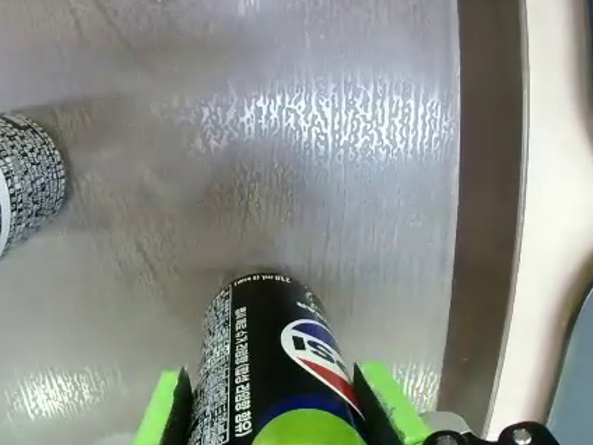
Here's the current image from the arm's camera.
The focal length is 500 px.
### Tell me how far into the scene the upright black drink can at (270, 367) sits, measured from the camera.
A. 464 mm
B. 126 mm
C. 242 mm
B

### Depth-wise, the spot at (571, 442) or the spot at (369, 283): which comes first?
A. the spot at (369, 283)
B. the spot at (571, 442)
A

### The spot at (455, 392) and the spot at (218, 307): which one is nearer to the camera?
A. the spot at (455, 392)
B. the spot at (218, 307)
B

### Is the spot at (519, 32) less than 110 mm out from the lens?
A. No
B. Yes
A

